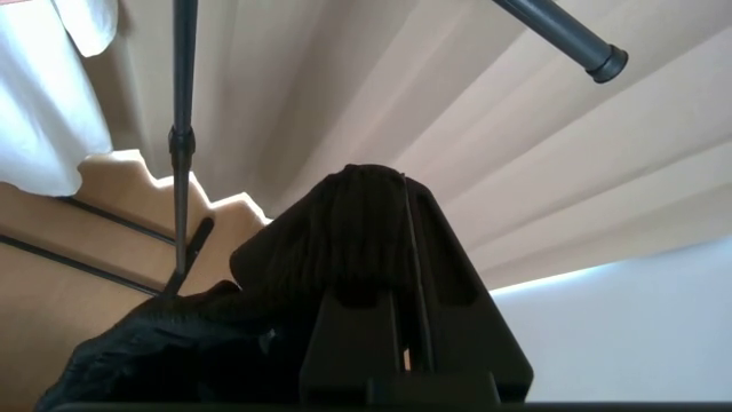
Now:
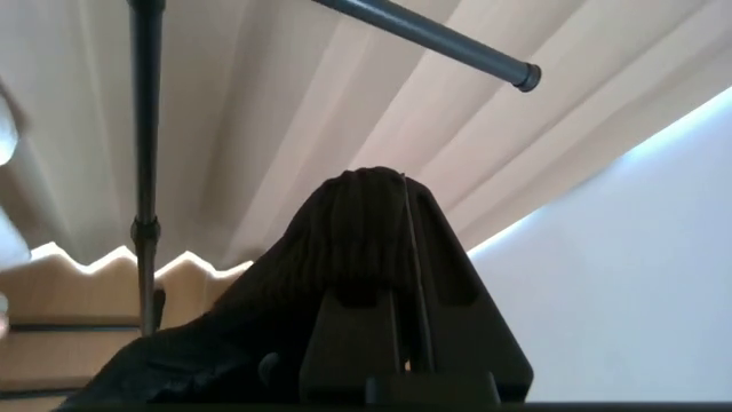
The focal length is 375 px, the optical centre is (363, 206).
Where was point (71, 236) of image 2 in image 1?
[148, 145]
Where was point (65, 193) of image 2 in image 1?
[151, 104]
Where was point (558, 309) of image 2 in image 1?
[597, 378]
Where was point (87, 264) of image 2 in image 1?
[158, 178]
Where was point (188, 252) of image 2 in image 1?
[244, 193]
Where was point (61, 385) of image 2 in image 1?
[109, 270]
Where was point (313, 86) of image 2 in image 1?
[391, 52]
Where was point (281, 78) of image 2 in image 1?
[361, 37]
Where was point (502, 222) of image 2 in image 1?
[564, 263]
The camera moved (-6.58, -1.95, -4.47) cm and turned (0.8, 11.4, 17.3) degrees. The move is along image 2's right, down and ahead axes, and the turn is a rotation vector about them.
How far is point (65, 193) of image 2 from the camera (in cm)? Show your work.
Same point in image 1: (151, 104)
Lens distortion: small
With the camera's turn undone = (151, 104) rotated by (-0.8, -11.4, -17.3) degrees = (15, 184)
Parallax in x = 15 - 65 = -50 px
Pixels from centre = 15 - 363 = -348 px
Depth = (focal length * move right - pixels from centre * move ahead) / parallax = (375 * (-6.58) - (-348) * (-4.47)) / (-50) = (-2467.5 - 1555.56) / (-50) = -4023.06 / (-50) = 80.5 cm
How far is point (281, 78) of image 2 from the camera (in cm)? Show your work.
Same point in image 1: (361, 37)
Lens distortion: small
With the camera's turn undone = (361, 37) rotated by (-0.8, -11.4, -17.3) degrees = (235, 57)
Parallax in x = 235 - 281 = -46 px
Pixels from centre = 235 - 363 = -128 px
Depth = (focal length * move right - pixels from centre * move ahead) / parallax = (375 * (-6.58) - (-128) * (-4.47)) / (-46) = (-2467.5 - 572.16) / (-46) = -3039.66 / (-46) = 66.1 cm
